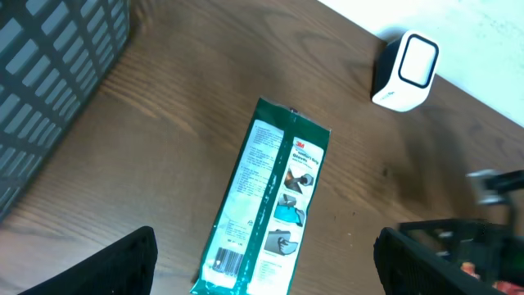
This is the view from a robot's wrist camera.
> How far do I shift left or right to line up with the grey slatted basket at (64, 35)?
15.8 cm left or so.
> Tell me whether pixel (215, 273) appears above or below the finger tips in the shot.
Pixel (215, 273) appears below the finger tips in the shot.
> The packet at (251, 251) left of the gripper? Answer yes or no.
Yes.
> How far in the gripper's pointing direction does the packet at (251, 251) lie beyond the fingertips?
20.0 cm ahead.
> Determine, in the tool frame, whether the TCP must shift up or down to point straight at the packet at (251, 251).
You'd move down.
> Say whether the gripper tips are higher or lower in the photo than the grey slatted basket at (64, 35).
The gripper tips are lower in the photo.
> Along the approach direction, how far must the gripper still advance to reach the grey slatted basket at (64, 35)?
Approximately 15.5 cm.
